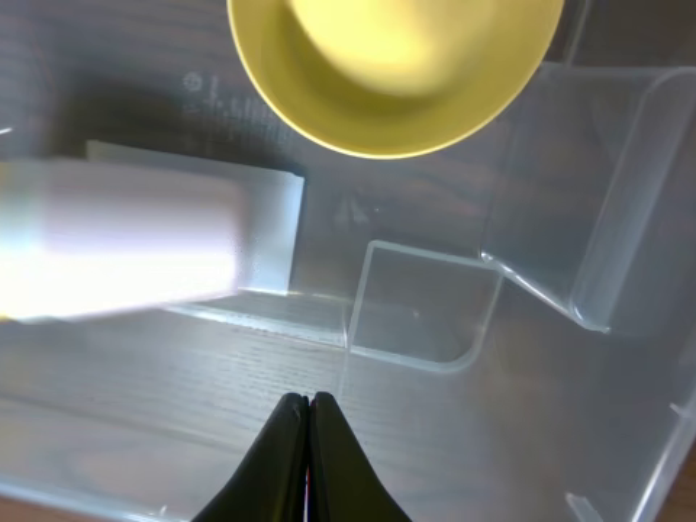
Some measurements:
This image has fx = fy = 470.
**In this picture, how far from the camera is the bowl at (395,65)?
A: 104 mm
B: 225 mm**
B

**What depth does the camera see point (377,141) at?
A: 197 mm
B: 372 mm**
A

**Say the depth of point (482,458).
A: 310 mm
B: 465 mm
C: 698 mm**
A

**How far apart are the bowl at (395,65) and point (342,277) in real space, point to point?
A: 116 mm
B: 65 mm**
A

